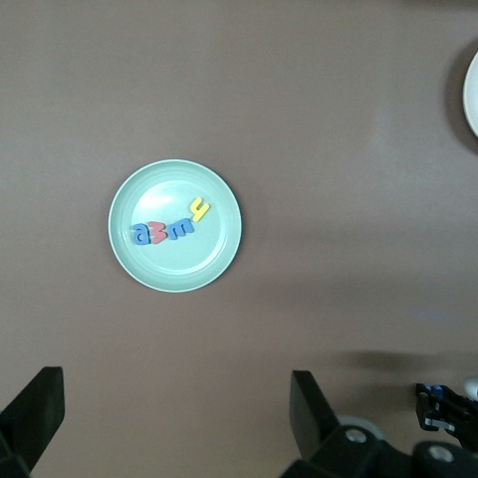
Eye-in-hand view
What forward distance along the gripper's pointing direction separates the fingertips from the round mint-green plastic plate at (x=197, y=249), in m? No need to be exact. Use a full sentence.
In the pointing direction, the distance still to close between the jaws and the round mint-green plastic plate at (x=197, y=249) is 0.44m.
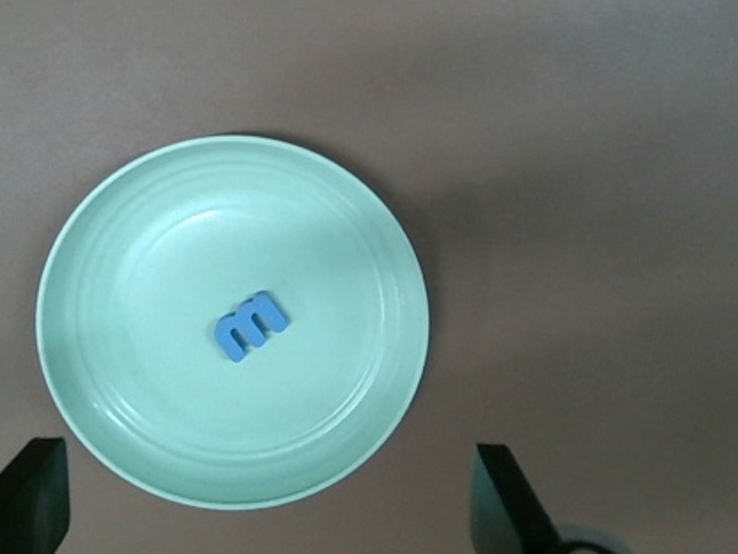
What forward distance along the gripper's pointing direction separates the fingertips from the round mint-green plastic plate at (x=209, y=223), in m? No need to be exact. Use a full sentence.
In the pointing direction, the distance still to close between the jaws and the round mint-green plastic plate at (x=209, y=223) is 0.20m.
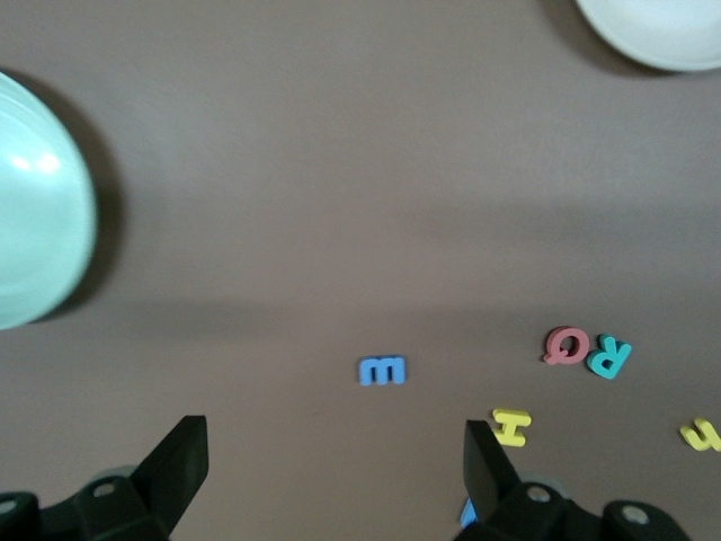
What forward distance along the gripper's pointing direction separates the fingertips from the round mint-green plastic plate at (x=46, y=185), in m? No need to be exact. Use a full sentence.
In the pointing direction, the distance still to close between the jaws and the round mint-green plastic plate at (x=46, y=185) is 0.17m.
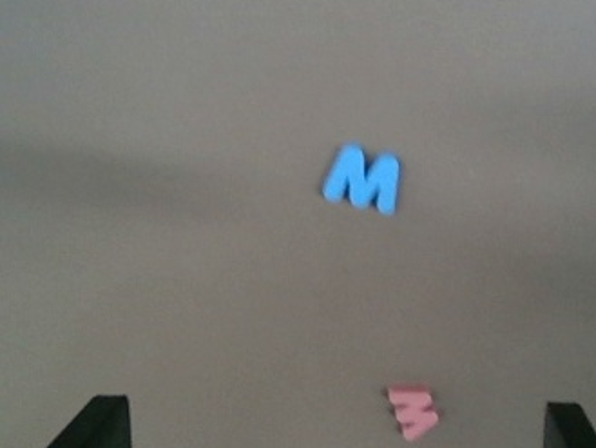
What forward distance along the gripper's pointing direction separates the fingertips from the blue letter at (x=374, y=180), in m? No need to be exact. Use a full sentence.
In the pointing direction, the distance still to close between the jaws and the blue letter at (x=374, y=180) is 0.21m.
